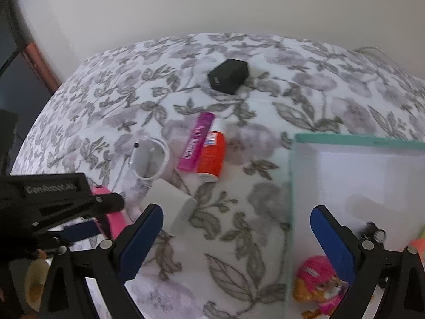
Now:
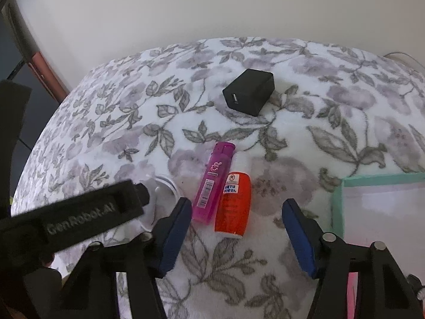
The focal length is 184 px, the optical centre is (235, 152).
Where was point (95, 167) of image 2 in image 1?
[96, 139]
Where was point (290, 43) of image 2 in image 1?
[268, 38]
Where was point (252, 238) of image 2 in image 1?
[225, 182]
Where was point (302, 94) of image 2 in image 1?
[271, 78]
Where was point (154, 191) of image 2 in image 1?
[149, 151]
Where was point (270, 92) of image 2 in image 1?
[245, 76]
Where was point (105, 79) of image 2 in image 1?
[101, 67]
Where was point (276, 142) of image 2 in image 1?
[247, 113]
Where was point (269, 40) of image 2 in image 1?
[250, 36]
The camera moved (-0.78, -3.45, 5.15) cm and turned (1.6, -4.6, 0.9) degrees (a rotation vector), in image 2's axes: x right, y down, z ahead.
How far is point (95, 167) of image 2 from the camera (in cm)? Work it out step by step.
In image 1: (96, 139)
Lens distortion: too large to triangulate
Depth ≈ 22.1 cm
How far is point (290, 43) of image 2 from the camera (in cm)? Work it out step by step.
In image 1: (268, 38)
Lens distortion: too large to triangulate
Depth ≈ 29.2 cm
